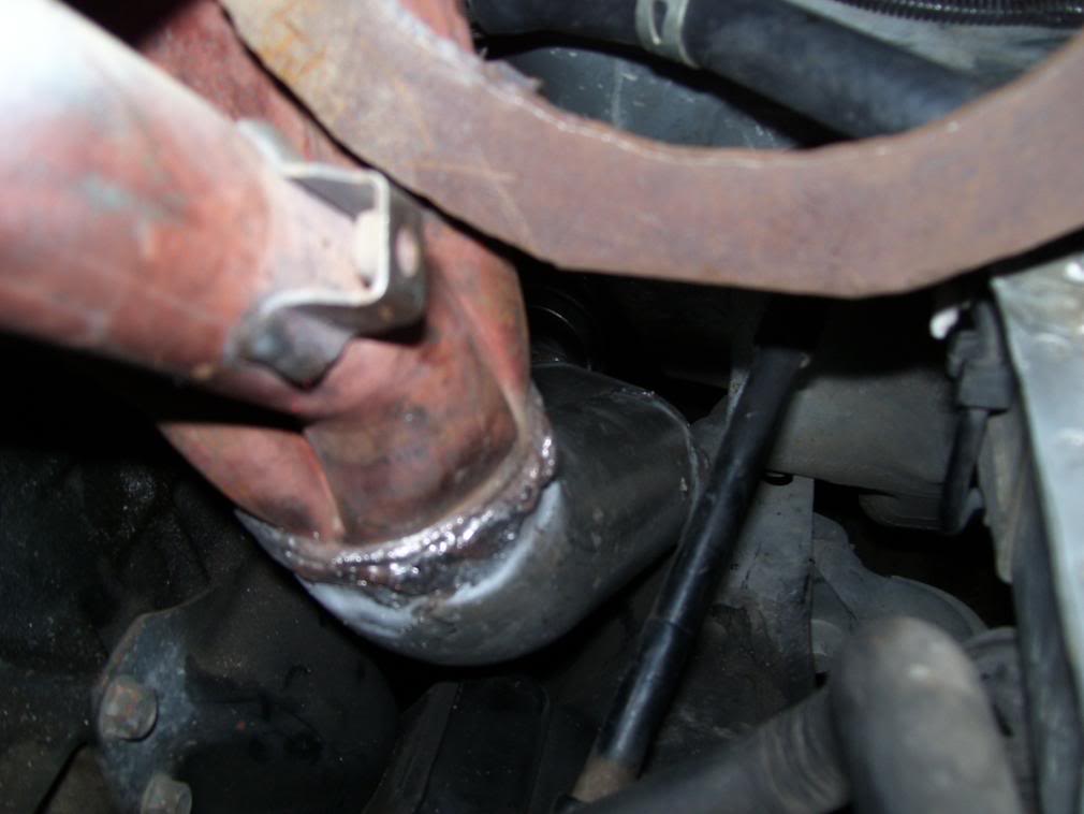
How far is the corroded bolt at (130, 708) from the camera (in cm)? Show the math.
Edges: (127, 675), (127, 741)
Actual size ~ 2.4 cm
Apparent size = 741 - 675 = 66 px
Focal length ~ 1130 px
Depth = focal length * actual size / apparent size = 1130 * 2.4 / 66 = 41.1 cm
